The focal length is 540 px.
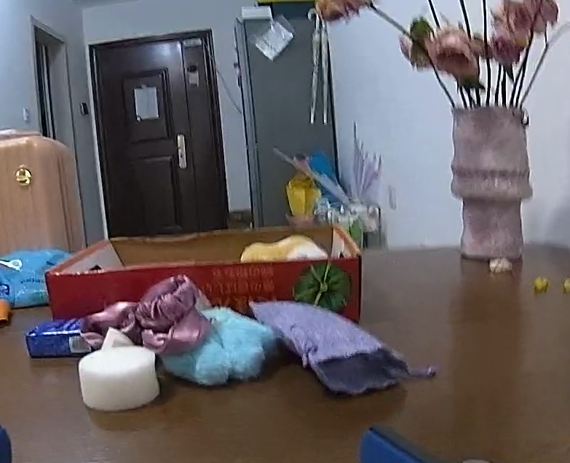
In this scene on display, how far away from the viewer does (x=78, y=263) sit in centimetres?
61.5

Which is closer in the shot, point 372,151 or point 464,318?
point 464,318

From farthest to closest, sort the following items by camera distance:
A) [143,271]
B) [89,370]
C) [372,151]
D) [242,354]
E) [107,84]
[107,84] > [372,151] > [143,271] > [242,354] > [89,370]

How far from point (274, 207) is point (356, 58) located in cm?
117.7

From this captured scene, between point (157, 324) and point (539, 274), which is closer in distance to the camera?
point (157, 324)

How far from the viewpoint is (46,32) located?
373.6 cm

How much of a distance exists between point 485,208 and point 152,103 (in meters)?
4.55

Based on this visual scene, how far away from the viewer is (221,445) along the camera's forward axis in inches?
12.52

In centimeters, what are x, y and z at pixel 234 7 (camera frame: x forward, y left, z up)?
(485.7, 41.0, 214.3)

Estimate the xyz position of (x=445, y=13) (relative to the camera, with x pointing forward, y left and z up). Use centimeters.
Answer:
(140.9, -47.2, 62.0)

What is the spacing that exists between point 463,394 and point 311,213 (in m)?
2.60

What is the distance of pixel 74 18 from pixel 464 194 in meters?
4.69

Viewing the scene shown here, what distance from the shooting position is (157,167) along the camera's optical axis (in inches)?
197.26

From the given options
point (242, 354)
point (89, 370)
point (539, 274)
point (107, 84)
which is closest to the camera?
point (89, 370)

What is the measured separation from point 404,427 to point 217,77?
16.224ft

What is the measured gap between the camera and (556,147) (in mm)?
951

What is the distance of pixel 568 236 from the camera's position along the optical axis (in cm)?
93.3

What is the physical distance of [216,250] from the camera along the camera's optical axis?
754 millimetres

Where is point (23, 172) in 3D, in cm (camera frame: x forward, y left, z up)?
(75.2, 39.0, 9.8)

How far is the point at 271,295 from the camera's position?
538mm

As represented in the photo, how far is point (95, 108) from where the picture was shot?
4.89m

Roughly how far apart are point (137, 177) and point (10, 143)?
437.8 centimetres

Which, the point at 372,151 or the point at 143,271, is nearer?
the point at 143,271
